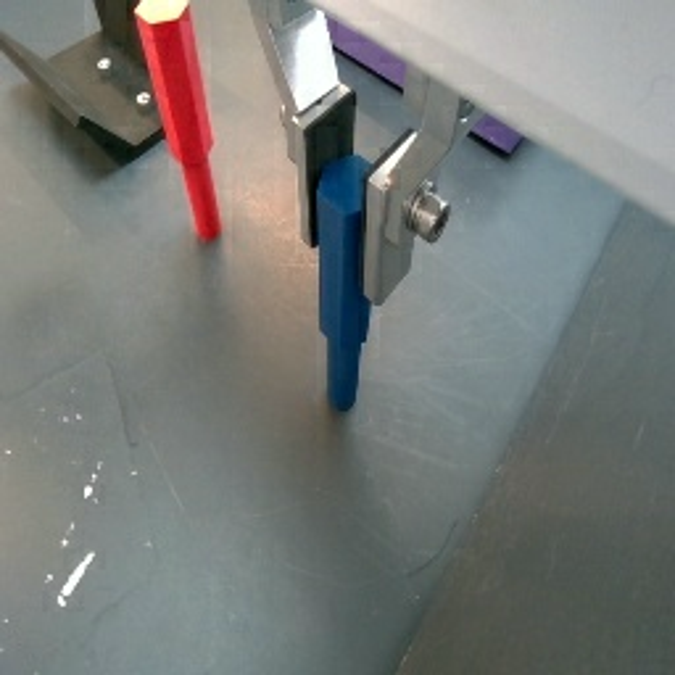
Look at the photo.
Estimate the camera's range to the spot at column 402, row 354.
Approximately 222 millimetres

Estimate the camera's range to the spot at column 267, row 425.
Approximately 202 millimetres

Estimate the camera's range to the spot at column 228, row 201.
Approximately 269 millimetres

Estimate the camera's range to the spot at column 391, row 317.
Approximately 233 millimetres

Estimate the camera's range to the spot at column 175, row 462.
Approximately 192 millimetres

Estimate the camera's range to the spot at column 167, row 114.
Approximately 198 millimetres

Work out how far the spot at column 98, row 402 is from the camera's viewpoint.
Approximately 204 millimetres

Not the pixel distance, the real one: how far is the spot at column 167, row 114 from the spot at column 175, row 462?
Approximately 125 millimetres

